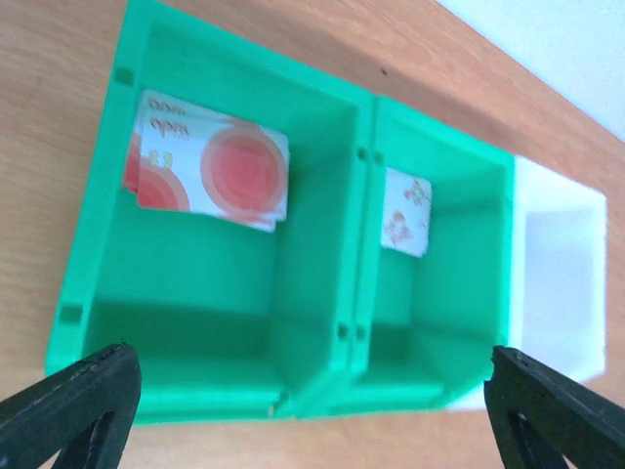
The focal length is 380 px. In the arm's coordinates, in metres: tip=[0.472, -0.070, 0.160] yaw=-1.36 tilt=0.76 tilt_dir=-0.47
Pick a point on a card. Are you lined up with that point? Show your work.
Card: pixel (406, 192)
Where the gripper would land if lowered straight down: (184, 313)
Error right in the picture ≈ 0.155 m
Error up in the picture ≈ 0.085 m
Picture right, in the arm's axes = (cos(yaw), sin(yaw)) = (cos(-1.36), sin(-1.36)) = (0.209, -0.978)
Picture up, in the arm's axes = (-sin(yaw), cos(yaw)) = (0.978, 0.209)
Move = error right × picture right + error up × picture up = 0.155 × (0.209, -0.978) + 0.085 × (0.978, 0.209) = (0.116, -0.134) m
Target = tip + move = (0.472, -0.070) + (0.116, -0.134) = (0.588, -0.204) m
Length of the move = √(0.116² + (-0.134)²) = 0.177 m
Lined up (within 0.02 m)? 0.177 ≥ 0.02, so no
